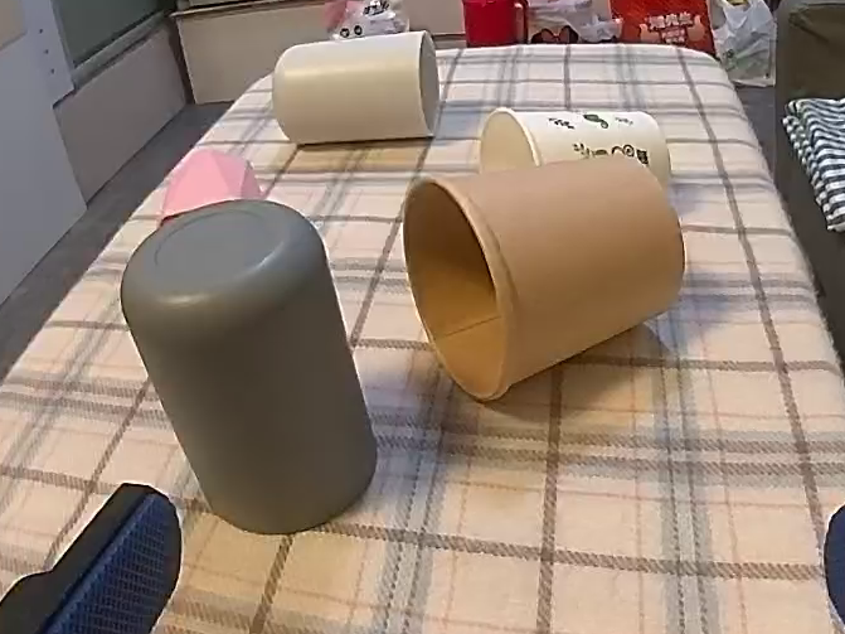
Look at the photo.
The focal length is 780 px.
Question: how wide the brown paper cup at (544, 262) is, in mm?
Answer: The brown paper cup at (544, 262): about 73 millimeters.

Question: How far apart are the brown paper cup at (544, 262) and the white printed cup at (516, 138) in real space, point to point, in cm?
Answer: Around 11.2 centimeters, point to point.

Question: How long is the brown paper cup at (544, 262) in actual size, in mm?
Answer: About 116 millimeters.

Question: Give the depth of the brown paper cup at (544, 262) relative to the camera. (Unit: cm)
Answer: About 27.0 centimeters.

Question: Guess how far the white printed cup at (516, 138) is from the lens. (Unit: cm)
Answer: Its depth is about 36.4 centimeters.

